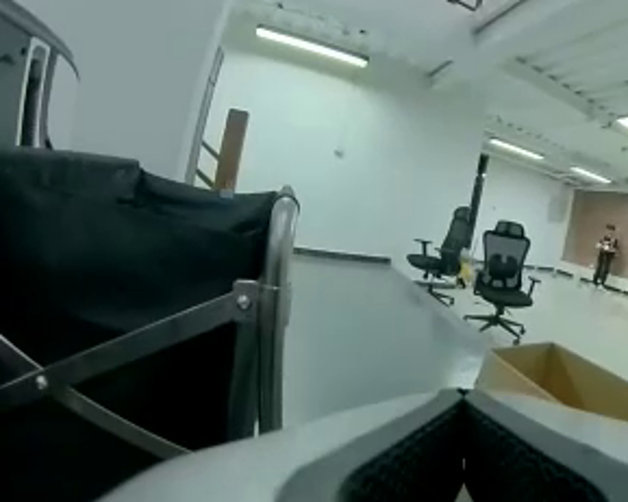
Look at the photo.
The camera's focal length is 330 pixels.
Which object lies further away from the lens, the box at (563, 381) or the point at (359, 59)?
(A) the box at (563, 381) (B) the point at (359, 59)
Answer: (B) the point at (359, 59)
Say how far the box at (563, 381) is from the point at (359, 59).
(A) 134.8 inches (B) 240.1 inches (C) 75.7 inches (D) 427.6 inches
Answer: (A) 134.8 inches
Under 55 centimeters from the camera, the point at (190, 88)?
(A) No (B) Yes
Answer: (A) No
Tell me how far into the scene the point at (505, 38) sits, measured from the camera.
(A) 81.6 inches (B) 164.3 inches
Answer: (A) 81.6 inches
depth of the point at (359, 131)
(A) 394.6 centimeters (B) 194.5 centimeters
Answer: (A) 394.6 centimeters
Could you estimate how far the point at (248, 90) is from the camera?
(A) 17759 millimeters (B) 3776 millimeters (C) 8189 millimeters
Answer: (B) 3776 millimeters
